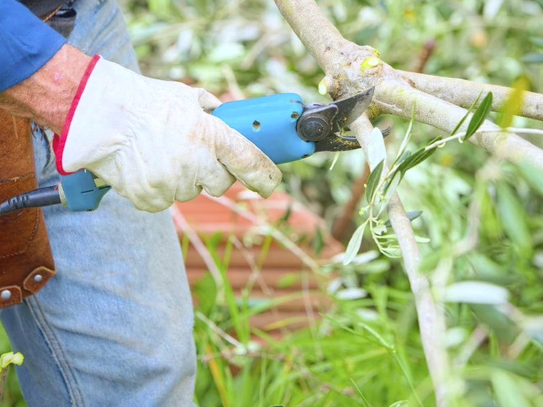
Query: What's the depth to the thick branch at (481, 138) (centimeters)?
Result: It's roughly 72.2 cm from the lens.
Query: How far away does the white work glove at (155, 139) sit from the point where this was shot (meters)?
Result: Around 0.778 m.
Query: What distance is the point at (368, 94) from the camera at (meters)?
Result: Estimated at 0.800 m.
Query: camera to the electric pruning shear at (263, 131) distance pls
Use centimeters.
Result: 81.8 cm, roughly.
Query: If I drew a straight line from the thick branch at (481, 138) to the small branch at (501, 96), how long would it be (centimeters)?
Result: Looks like 8.4 cm.
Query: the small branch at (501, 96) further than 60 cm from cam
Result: yes
